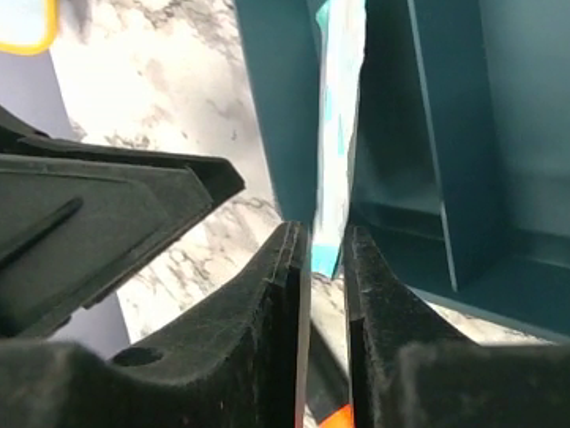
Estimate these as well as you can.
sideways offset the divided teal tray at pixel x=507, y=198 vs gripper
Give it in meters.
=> right by 0.050
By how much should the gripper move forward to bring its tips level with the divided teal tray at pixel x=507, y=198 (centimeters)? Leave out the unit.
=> 2.3
